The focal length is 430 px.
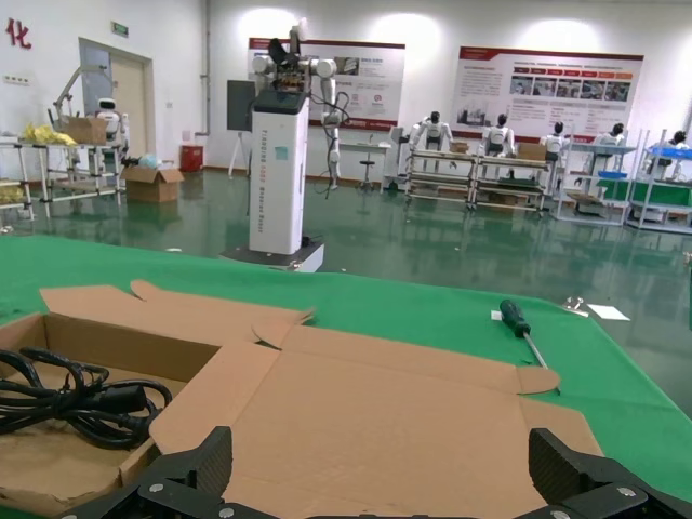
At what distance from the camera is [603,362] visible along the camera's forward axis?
1.886 feet

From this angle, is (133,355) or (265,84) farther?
(265,84)

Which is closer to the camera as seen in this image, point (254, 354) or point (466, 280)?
point (254, 354)

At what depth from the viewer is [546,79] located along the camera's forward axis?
6.136 meters

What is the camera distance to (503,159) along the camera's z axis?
19.694ft

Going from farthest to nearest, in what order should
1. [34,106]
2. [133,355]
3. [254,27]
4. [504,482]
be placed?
1. [254,27]
2. [34,106]
3. [133,355]
4. [504,482]

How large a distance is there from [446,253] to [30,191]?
4.276m

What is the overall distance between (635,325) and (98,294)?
3.151m

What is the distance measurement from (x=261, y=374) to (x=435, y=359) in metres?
0.174

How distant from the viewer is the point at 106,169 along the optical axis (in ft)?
16.764

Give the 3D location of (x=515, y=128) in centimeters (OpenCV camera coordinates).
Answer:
(252.0, -202.4, 636.7)

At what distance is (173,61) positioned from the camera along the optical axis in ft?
21.508

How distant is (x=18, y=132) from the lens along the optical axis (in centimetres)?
464.7

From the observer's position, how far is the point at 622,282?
3.563 meters

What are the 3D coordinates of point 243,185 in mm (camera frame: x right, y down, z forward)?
(-1608, -1179, 6520)

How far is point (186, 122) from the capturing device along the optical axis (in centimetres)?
699.8

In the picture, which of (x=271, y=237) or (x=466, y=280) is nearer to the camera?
(x=271, y=237)

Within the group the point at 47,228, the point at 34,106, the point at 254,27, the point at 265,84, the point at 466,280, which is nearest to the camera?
the point at 265,84

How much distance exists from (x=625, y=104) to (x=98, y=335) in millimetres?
7393

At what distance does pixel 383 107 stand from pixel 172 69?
3.345 m

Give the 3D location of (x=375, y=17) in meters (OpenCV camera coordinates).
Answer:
(0.414, -3.693, 6.356)

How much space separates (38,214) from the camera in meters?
4.170

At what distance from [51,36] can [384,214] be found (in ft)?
14.470
